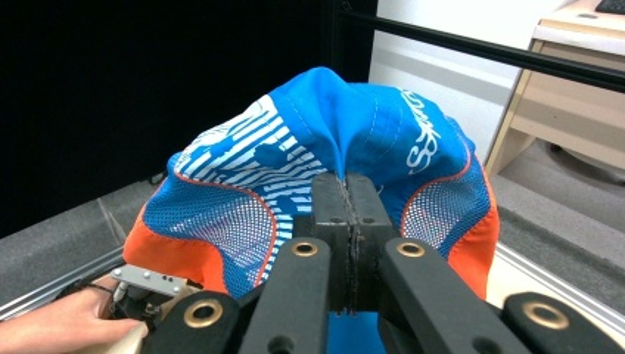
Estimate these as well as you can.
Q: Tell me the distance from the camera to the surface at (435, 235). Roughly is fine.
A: 6 inches
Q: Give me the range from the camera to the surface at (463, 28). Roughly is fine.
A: 50 inches
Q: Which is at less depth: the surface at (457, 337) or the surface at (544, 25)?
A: the surface at (457, 337)
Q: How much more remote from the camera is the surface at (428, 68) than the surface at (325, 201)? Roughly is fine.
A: 53 inches
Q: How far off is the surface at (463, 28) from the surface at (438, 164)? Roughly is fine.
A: 55 inches
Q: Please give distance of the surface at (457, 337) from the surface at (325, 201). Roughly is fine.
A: 2 inches
